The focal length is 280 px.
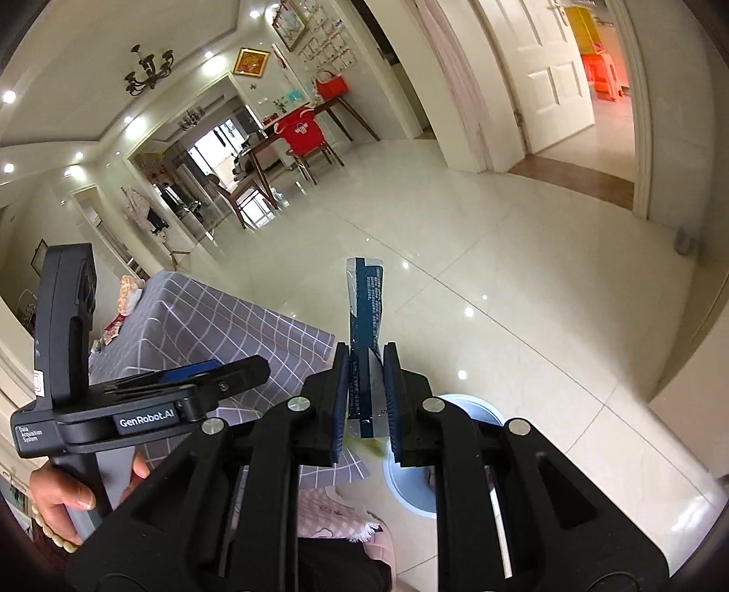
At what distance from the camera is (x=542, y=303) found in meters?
0.769

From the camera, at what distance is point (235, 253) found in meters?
2.481

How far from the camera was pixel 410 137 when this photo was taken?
2.443 metres

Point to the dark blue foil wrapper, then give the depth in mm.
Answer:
(365, 314), 117 mm

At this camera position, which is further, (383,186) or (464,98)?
(383,186)

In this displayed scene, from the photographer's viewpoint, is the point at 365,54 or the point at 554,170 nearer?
the point at 554,170

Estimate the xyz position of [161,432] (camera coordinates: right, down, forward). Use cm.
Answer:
(-8.8, 6.5, 8.3)

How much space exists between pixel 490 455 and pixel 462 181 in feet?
5.425

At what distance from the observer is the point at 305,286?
1473mm

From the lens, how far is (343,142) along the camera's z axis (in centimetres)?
354.3

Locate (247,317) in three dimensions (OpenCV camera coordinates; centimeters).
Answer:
(-22.3, 6.7, 48.5)

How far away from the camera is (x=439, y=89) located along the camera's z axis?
1.184 m

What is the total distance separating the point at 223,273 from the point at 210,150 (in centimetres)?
325.0

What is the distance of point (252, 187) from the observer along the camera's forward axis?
3006 mm

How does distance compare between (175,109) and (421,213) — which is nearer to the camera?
(421,213)

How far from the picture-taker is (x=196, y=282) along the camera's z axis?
41.8cm

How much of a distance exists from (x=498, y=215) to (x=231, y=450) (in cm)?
130.6

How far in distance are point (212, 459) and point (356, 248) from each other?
145.4 cm
